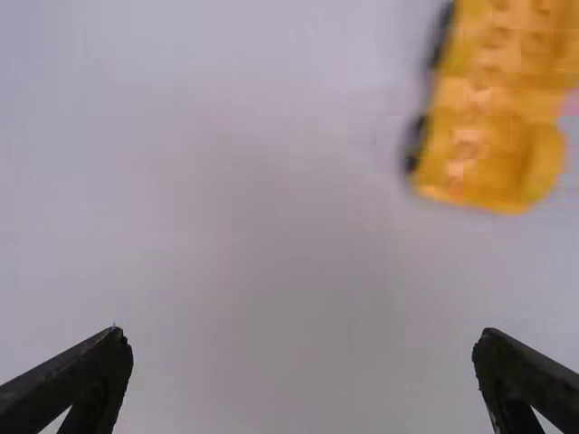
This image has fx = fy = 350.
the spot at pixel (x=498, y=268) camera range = 18.1 cm
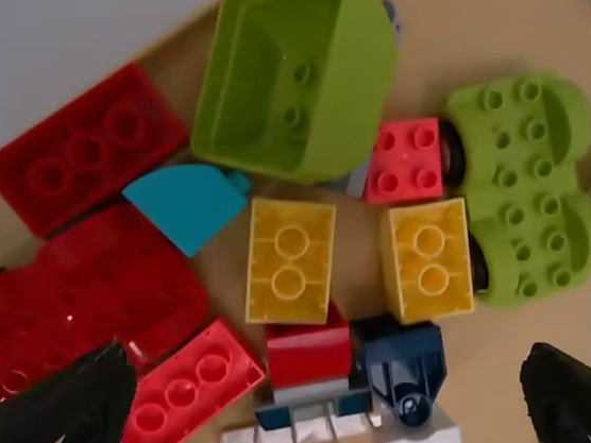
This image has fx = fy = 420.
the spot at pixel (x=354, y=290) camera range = 18.8 cm
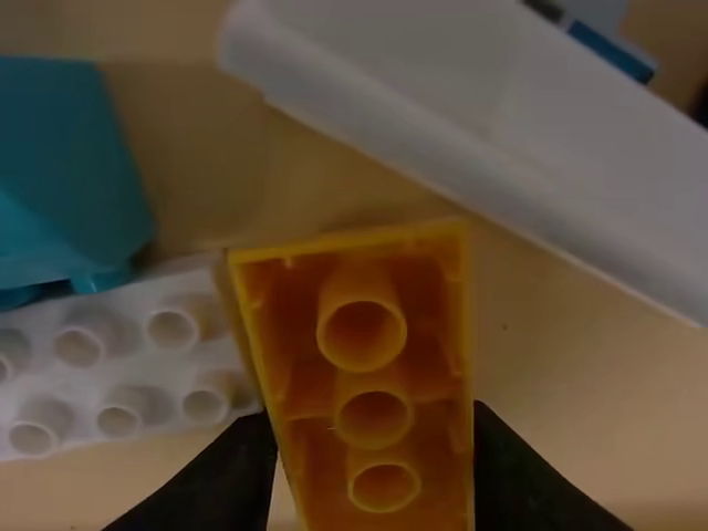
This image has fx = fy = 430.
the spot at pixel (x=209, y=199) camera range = 7.7 cm
